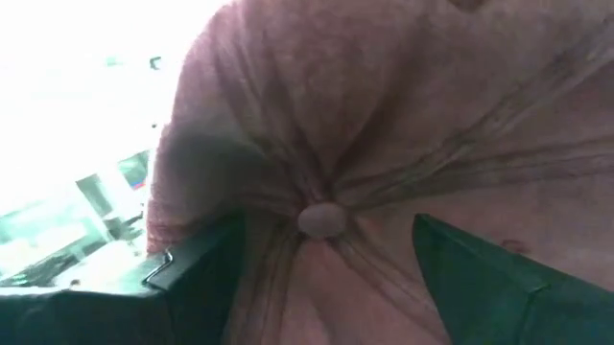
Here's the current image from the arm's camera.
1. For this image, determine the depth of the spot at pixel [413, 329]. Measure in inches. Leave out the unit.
3.7
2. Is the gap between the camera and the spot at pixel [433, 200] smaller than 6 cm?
No.
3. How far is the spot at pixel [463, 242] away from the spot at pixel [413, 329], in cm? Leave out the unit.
3.6
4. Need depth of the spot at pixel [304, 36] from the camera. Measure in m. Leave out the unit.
0.082
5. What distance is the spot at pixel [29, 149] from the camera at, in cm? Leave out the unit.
207.5
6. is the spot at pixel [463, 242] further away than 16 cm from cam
No.
